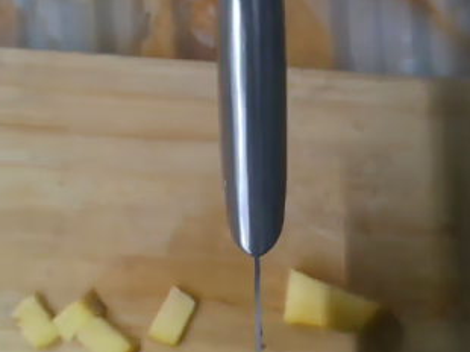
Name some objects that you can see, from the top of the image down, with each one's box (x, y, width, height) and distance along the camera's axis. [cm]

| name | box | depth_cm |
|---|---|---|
| yellow potato piece | [284, 270, 97, 62] | 32.3 |
| yellow potato piece | [149, 287, 47, 59] | 32.2 |
| yellow potato piece | [53, 291, 44, 49] | 32.5 |
| yellow potato piece | [12, 294, 47, 55] | 32.6 |

